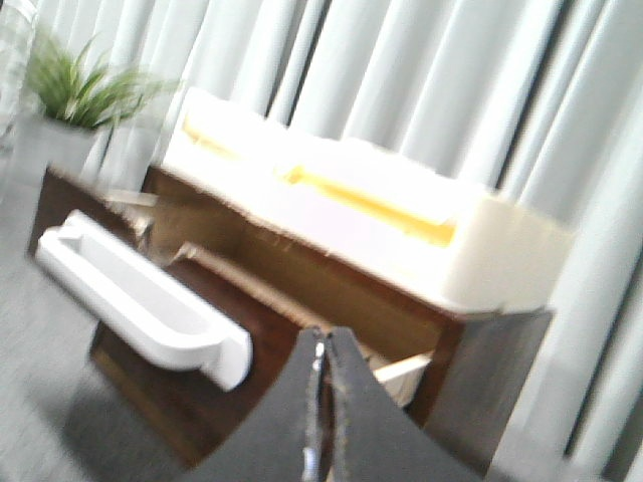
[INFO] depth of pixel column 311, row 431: 74 mm
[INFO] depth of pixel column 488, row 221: 297 mm
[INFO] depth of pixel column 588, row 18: 742 mm
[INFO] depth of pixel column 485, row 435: 420 mm
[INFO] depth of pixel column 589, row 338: 694 mm
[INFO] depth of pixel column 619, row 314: 697 mm
